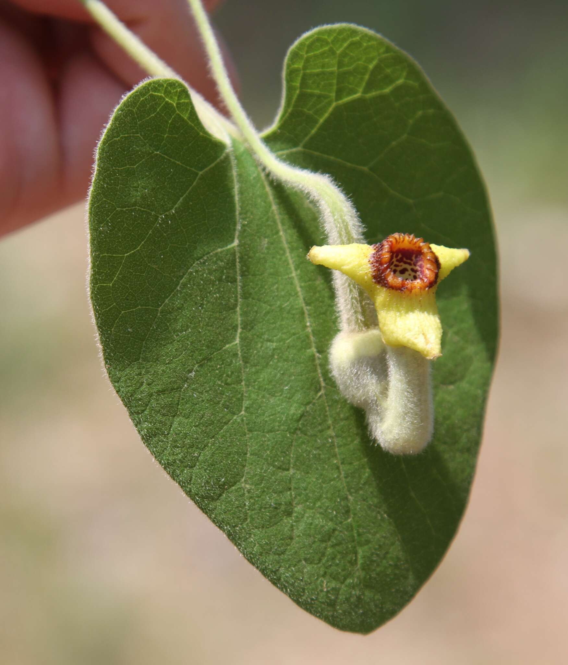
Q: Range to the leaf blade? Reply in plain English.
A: 5.6 inches, roughly.
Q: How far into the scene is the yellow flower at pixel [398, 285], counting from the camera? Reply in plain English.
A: It's about 5.0 inches away.
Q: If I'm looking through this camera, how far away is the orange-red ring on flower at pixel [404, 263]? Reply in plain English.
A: Depth: 5.0 inches.
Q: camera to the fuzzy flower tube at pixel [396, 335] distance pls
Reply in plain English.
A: Maybe 4.9 inches.
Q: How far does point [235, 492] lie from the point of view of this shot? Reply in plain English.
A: It's 5.4 inches away.
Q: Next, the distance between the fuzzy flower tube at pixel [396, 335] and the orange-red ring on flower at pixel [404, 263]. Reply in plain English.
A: Just about 0.4 inches.
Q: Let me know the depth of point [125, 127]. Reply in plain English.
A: Maybe 5.3 inches.
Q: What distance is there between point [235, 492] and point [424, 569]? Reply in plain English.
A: Around 1.2 inches, point to point.
